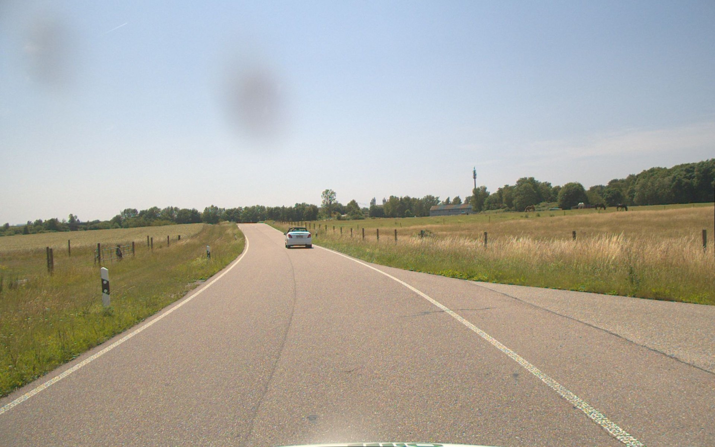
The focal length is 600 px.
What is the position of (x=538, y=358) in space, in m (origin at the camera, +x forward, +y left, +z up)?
(6.76, -1.97, -1.48)

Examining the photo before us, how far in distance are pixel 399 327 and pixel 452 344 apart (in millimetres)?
1369

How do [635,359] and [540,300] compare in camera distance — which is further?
[540,300]

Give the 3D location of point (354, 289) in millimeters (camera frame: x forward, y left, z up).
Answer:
(14699, 218, -1617)

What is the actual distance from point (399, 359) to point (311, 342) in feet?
4.99

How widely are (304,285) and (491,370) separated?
32.6 ft

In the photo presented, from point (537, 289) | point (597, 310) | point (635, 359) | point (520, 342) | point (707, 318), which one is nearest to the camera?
point (635, 359)

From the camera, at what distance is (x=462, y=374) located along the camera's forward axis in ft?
20.1

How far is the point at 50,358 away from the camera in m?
7.84

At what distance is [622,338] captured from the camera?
809 cm

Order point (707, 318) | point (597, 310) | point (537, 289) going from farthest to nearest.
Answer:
point (537, 289) > point (597, 310) > point (707, 318)

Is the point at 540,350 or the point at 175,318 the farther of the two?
the point at 175,318

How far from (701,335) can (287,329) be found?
5.82m

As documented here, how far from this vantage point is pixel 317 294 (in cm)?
1368

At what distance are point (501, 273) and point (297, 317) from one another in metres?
8.02

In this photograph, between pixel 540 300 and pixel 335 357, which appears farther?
pixel 540 300

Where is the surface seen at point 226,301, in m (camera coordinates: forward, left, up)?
(13.73, 3.13, -1.78)

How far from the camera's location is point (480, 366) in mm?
6547

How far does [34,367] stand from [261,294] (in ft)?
24.2

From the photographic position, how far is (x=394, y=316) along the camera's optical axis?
10.1 meters

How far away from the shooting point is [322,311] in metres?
10.8

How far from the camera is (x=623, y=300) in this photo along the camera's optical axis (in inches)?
465

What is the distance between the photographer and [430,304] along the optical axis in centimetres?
1159
